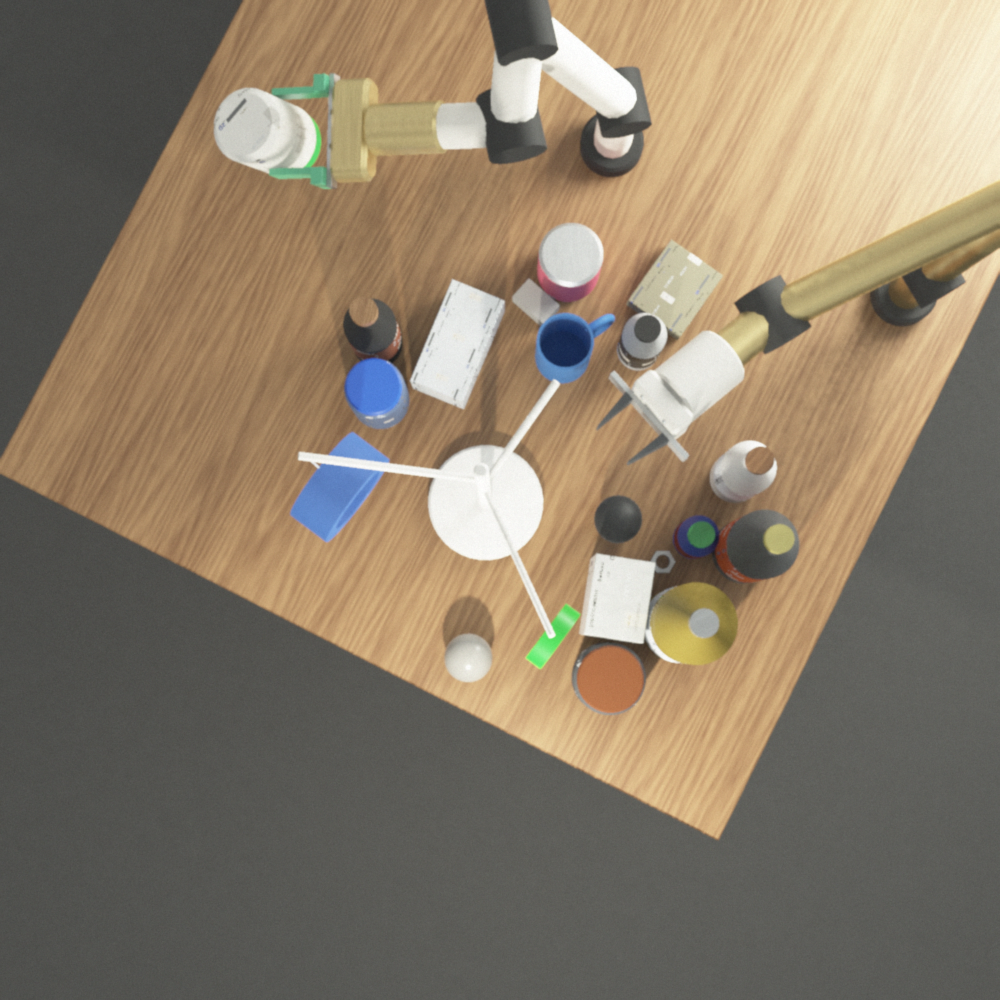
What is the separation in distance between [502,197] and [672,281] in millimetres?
231

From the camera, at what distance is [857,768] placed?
10.091 feet

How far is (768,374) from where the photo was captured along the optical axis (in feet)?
7.46

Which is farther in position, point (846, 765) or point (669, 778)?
point (846, 765)

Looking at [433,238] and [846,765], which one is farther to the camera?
[846,765]

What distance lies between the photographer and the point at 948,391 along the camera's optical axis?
3.12 meters

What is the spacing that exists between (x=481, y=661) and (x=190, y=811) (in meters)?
1.05

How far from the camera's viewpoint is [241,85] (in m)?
2.30

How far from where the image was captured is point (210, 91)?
2.30 metres

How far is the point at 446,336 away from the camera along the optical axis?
2.20 metres

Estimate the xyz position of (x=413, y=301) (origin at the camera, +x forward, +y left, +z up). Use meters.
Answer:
(2.283, 0.104, 0.239)

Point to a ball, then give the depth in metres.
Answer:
(618, 519), 2.206 metres

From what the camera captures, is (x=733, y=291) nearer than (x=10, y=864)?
Yes

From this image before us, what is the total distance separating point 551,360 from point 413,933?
118.6 centimetres

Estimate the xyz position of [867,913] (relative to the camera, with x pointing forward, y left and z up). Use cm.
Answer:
(305.9, -59.3, -66.7)

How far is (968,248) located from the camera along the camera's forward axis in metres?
2.03

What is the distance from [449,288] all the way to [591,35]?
0.37 metres

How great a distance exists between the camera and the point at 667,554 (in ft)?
7.37
